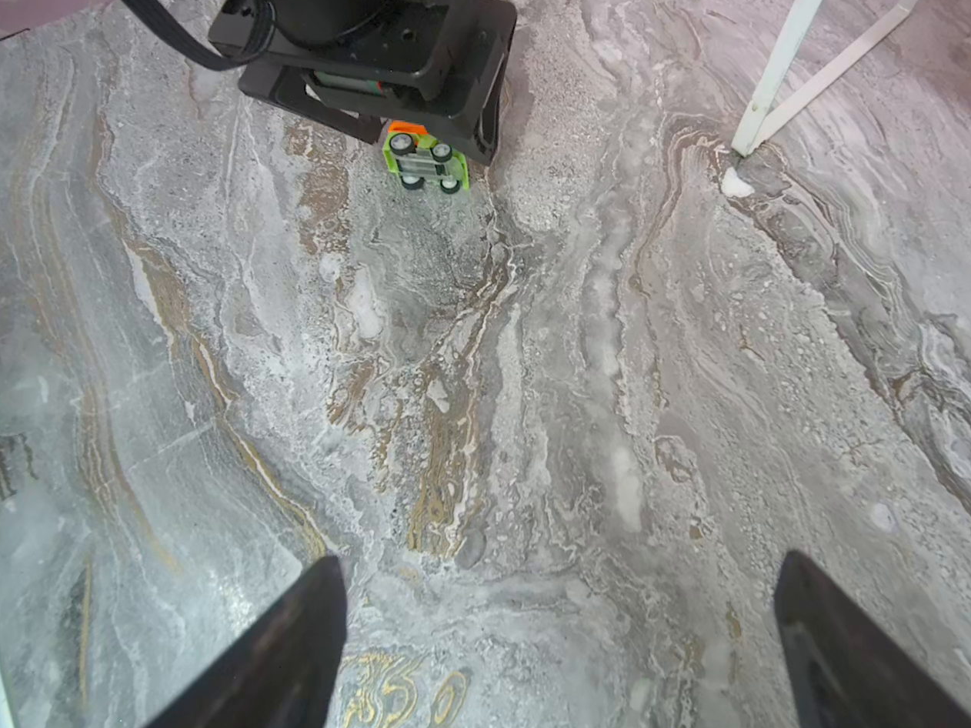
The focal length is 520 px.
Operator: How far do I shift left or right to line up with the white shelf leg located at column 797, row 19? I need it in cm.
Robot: 11.4 cm right
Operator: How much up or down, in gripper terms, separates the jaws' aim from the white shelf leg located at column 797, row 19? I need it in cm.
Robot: 8.5 cm up
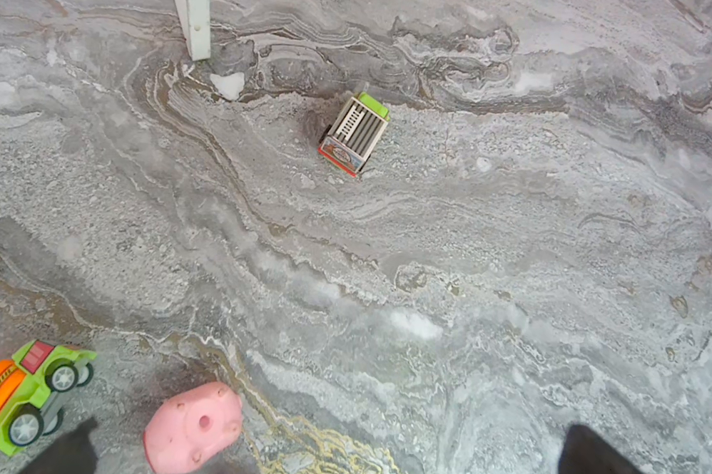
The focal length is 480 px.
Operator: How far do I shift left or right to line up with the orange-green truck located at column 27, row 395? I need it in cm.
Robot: 13.1 cm left
